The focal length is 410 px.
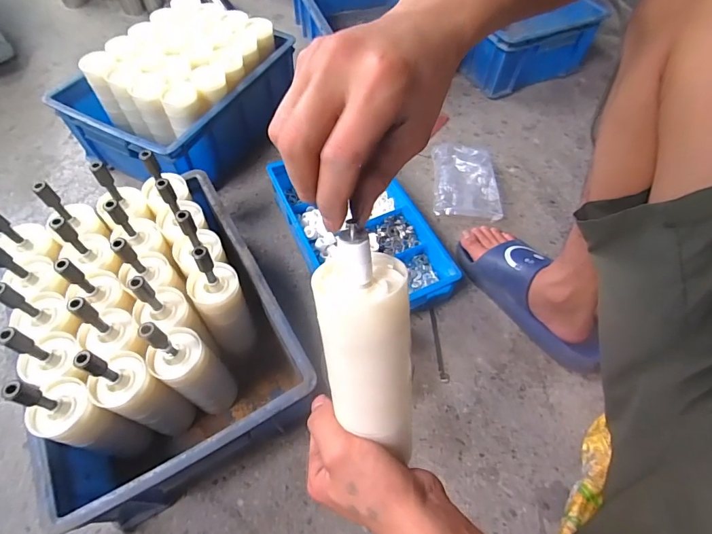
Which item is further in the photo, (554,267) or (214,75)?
(214,75)

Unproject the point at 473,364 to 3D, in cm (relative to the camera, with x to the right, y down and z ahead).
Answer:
(18.4, 15.2, 64.0)

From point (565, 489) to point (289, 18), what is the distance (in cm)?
127.6

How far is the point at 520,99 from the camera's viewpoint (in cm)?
101.2

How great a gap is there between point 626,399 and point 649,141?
0.257 metres

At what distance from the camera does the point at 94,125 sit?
2.317 feet

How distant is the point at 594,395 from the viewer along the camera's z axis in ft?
2.018

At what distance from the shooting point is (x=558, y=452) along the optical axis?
57.5cm

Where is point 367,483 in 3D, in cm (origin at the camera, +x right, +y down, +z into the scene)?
(0.7, 14.4, 27.2)

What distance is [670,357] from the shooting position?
1.280 feet

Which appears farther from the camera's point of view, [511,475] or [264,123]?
[264,123]

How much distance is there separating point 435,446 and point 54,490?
0.447m

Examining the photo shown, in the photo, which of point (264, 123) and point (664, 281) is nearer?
point (664, 281)

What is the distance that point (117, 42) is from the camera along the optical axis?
779 mm

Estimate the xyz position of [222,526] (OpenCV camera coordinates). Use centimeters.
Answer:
(-17.1, 33.3, 52.5)

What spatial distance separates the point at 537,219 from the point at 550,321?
25.8 cm

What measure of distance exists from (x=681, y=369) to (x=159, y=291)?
1.843 feet

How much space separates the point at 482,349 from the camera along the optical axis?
25.71 inches

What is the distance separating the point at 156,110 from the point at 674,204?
2.504ft

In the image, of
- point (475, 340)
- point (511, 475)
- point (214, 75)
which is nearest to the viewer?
point (511, 475)

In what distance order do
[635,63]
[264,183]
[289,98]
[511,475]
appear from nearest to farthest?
[289,98]
[635,63]
[511,475]
[264,183]

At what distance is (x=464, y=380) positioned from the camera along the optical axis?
0.626 meters

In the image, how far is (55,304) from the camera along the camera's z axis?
1.629ft
